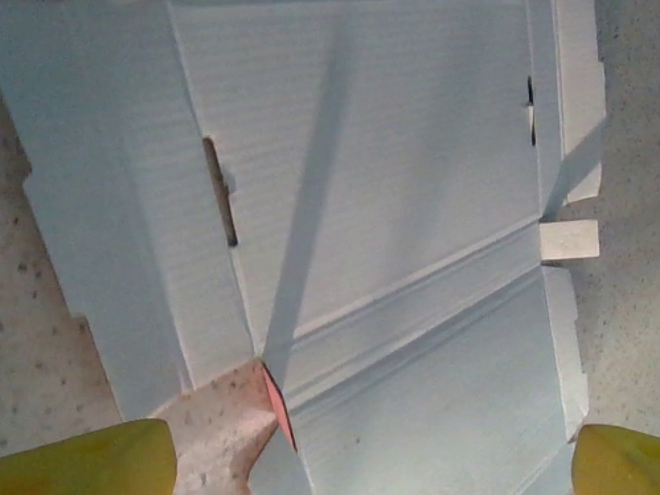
(1) Please tell me the depth of the paper box at (365, 209) as seen from the camera. Measure in cm. Return JSON.
Solution: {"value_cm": 22.8}
(2) What's the z-distance of the spot at (337, 448) from the camera (cm)? Return JSON.
Solution: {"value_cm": 22.7}
(3) Say the depth of the spot at (548, 379). Measure in cm. Return JSON.
Solution: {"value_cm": 32.2}
(4) Find which of the spot at (164, 240) and the spot at (300, 448) lies farther from the camera. Return JSON.
Solution: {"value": "spot at (300, 448)"}
(5) Let me know the depth of the spot at (413, 131). Measure in cm. Return JSON.
Solution: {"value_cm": 24.1}
(6) the depth at the spot at (644, 163) (cm)? Return JSON.
Solution: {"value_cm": 38.8}
(7) How far is the spot at (128, 37) from me, looking through this camera (cm)? Return JSON.
Solution: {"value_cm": 16.8}
